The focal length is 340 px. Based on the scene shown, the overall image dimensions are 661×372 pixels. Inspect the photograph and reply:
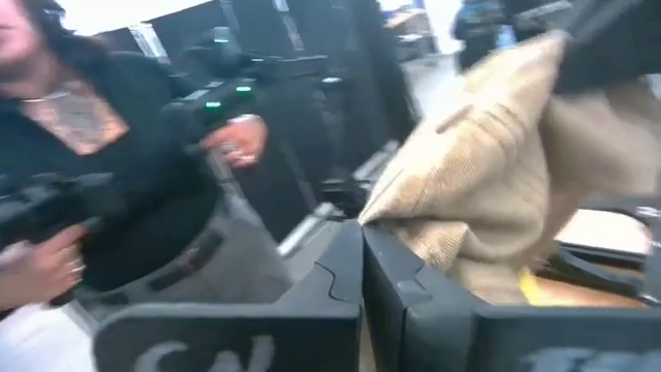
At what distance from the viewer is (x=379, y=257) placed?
0.079 metres

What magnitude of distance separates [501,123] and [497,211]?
3.2cm

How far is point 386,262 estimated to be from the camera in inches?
2.98

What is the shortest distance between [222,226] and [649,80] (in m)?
0.655

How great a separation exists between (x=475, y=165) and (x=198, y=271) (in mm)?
644

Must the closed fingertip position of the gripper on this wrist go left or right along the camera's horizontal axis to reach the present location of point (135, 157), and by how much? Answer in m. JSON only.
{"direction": "left", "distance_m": 0.331}

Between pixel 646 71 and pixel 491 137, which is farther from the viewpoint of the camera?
pixel 646 71

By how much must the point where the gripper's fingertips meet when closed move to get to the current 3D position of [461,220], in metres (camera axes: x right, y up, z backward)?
(0.036, 0.006, -0.008)

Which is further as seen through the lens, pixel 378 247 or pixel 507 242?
pixel 507 242

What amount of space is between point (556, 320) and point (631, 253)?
653mm

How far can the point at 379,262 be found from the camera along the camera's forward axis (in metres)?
0.077

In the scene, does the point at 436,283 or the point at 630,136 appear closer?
the point at 436,283

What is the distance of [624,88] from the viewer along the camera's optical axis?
0.486 ft

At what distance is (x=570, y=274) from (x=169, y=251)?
2.261 feet

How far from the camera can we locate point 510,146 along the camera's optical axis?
120 millimetres

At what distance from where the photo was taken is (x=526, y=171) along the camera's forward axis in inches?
5.20

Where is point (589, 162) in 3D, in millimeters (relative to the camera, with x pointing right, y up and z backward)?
(115, 9, -146)

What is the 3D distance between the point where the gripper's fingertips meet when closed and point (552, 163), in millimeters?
105

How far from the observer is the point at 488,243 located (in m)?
0.124

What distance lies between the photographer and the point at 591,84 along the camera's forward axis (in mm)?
147

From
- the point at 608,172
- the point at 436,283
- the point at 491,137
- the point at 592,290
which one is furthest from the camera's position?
the point at 592,290

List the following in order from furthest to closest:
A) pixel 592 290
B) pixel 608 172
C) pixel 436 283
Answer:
1. pixel 592 290
2. pixel 608 172
3. pixel 436 283

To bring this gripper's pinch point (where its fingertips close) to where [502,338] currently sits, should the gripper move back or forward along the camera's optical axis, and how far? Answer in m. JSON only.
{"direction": "back", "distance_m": 0.075}

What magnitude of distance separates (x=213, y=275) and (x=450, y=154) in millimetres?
646

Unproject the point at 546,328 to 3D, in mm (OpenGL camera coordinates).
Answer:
(22, -15, -34)

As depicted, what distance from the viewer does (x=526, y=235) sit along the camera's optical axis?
0.132 meters

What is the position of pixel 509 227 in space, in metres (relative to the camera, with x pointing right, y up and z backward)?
(0.069, -0.017, -0.128)
